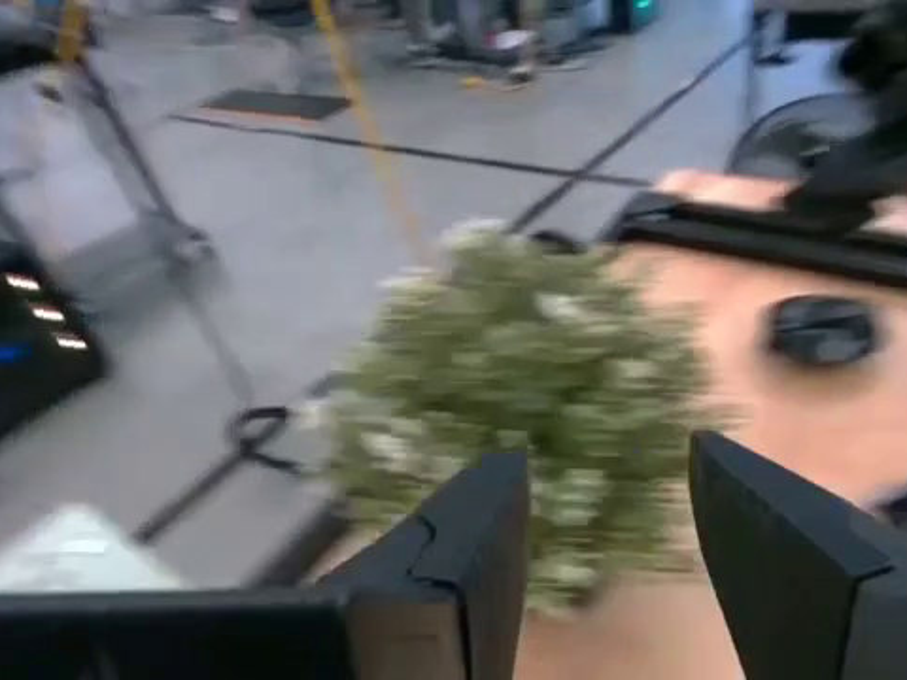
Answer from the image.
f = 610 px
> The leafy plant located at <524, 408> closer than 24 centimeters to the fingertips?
yes
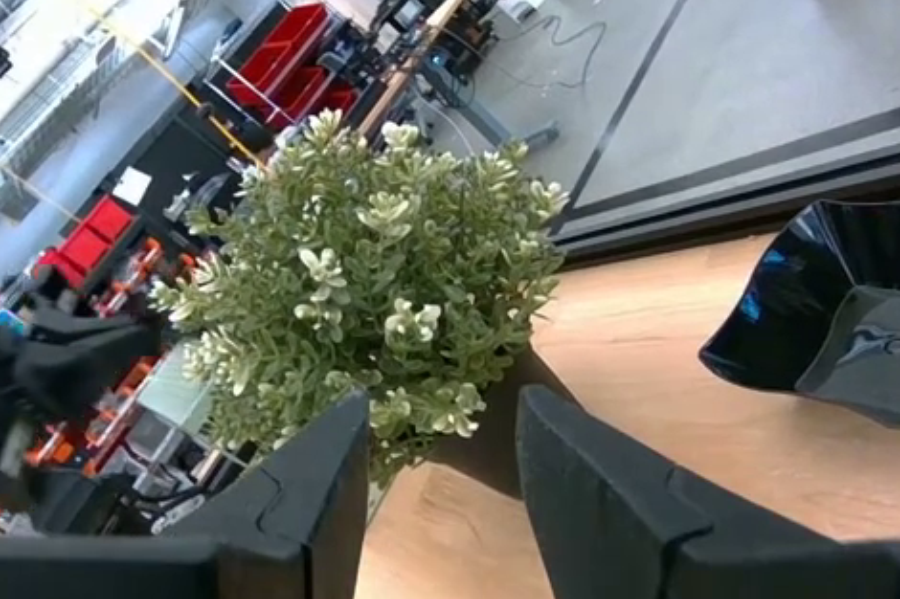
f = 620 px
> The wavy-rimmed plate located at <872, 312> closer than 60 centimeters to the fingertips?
yes
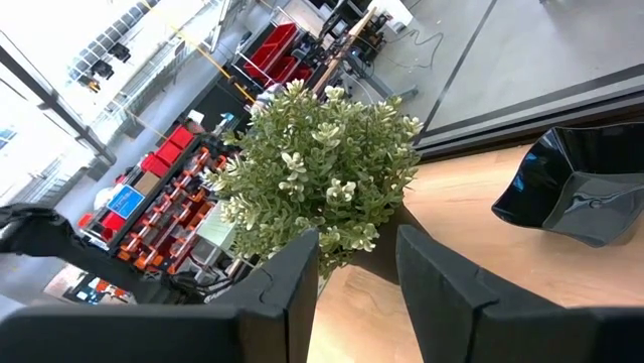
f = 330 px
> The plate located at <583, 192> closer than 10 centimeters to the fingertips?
no
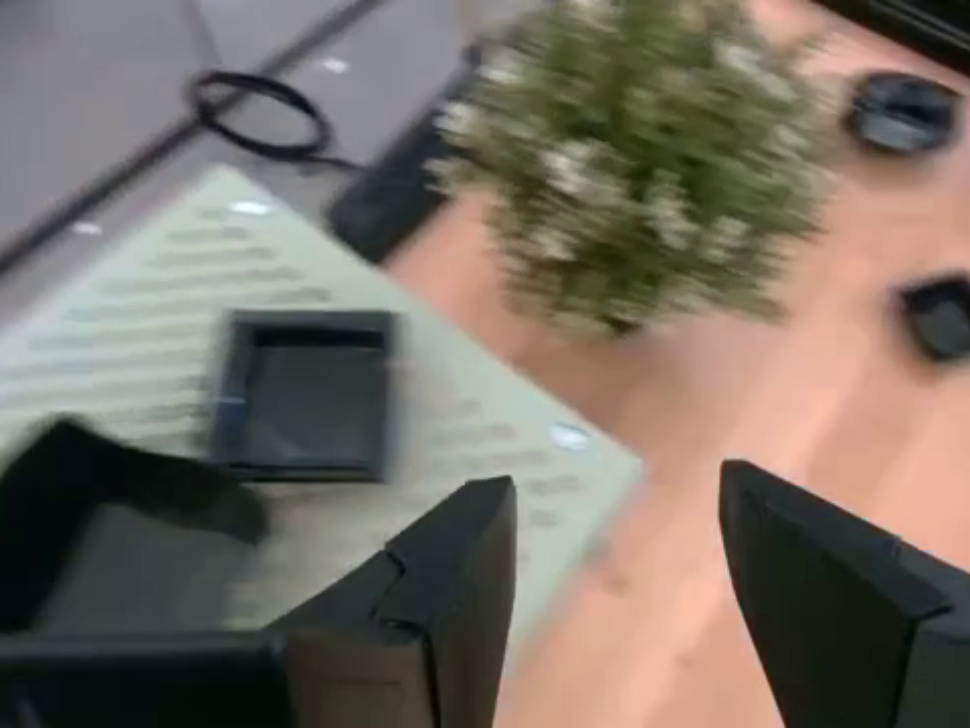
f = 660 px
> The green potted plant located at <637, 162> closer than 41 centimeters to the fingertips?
yes
